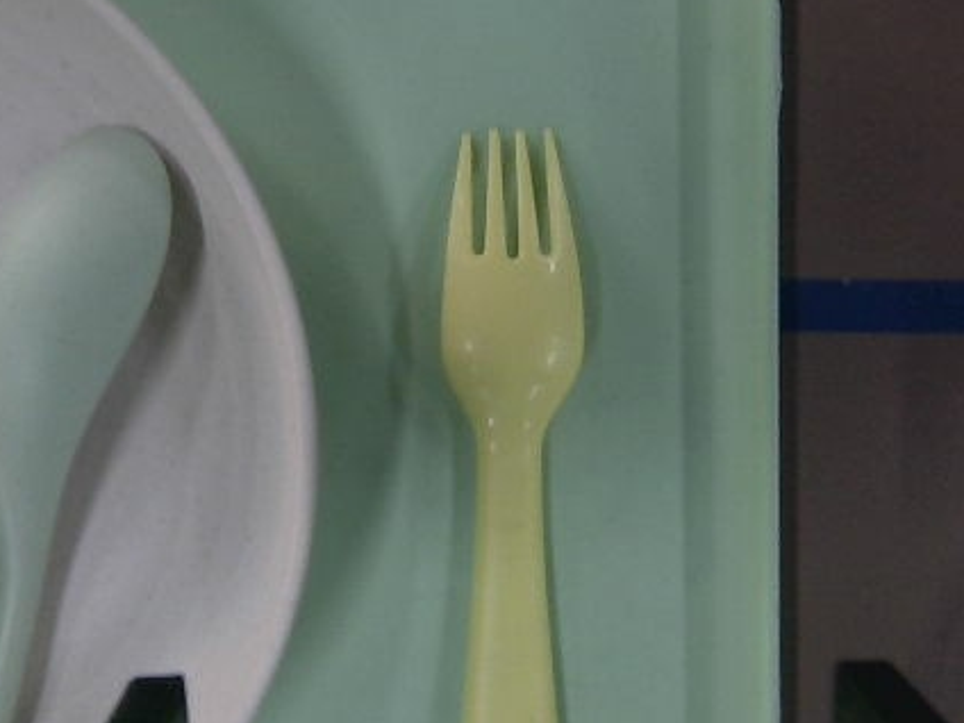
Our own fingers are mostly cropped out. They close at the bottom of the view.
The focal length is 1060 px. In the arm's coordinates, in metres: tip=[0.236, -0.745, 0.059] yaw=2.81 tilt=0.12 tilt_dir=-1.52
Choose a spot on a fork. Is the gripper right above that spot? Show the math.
Fork: pixel (508, 303)
Where the gripper would land: (500, 615)
Offset right in the picture ≈ 0.003 m
Offset up in the picture ≈ 0.060 m
Picture right, in the arm's axes = (cos(yaw), sin(yaw)) = (cos(2.81), sin(2.81)) = (-0.946, 0.326)
Picture up, in the arm's axes = (-sin(yaw), cos(yaw)) = (-0.326, -0.946)
Move = offset right × picture right + offset up × picture up = 0.003 × (-0.946, 0.326) + 0.060 × (-0.326, -0.946) = (-0.022, -0.056) m
Goal = tip + move = (0.236, -0.745) + (-0.022, -0.056) = (0.214, -0.801) m
Length of the move = √((-0.022)² + (-0.056)²) = 0.060 m
Lined up (within 0.02 m)? 0.060 ≥ 0.02, so no
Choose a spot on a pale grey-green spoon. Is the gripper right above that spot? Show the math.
Pale grey-green spoon: pixel (69, 273)
Where the gripper would land: (500, 615)
Offset right in the picture ≈ -0.077 m
Offset up in the picture ≈ 0.068 m
Picture right, in the arm's axes = (cos(yaw), sin(yaw)) = (cos(2.81), sin(2.81)) = (-0.946, 0.326)
Picture up, in the arm's axes = (-sin(yaw), cos(yaw)) = (-0.326, -0.946)
Move = offset right × picture right + offset up × picture up = -0.077 × (-0.946, 0.326) + 0.068 × (-0.326, -0.946) = (0.051, -0.089) m
Goal = tip + move = (0.236, -0.745) + (0.051, -0.089) = (0.287, -0.834) m
Length of the move = √(0.051² + (-0.089)²) = 0.103 m
Lined up (within 0.02 m)? 0.103 ≥ 0.02, so no
